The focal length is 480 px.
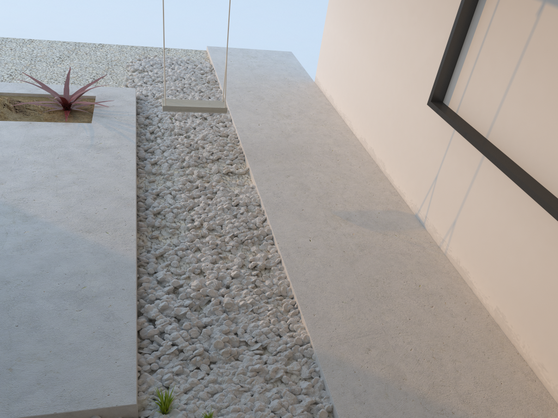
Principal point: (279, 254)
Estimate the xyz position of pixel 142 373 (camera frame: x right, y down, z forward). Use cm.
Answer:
(-61, 53, 215)

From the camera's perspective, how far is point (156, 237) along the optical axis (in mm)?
2931

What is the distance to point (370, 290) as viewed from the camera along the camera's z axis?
2.74 metres

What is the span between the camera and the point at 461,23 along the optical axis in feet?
8.94

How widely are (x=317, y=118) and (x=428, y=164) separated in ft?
5.33

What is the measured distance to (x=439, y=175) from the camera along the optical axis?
10.3 feet

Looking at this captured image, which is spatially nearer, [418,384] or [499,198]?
[418,384]

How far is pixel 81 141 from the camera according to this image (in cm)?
352

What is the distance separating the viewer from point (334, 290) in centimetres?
270

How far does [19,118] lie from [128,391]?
2744mm

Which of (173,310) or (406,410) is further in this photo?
(173,310)

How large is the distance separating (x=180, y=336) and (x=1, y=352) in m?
0.74

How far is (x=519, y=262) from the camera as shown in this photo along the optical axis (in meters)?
2.48

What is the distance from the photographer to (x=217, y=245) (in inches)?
115

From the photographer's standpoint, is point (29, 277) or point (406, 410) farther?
point (29, 277)

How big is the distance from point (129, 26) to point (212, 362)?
8.00 metres

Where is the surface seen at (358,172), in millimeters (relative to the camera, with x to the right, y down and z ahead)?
(634, -649, 3824)

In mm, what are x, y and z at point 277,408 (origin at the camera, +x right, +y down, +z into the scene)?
(-6, 664, 2072)

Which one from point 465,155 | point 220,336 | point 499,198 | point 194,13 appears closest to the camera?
point 220,336

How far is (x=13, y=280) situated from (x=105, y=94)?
7.90 ft

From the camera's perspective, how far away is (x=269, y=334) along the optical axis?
240cm

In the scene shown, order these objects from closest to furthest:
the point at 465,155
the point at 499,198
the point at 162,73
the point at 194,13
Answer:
the point at 499,198, the point at 465,155, the point at 162,73, the point at 194,13

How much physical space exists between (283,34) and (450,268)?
305 inches
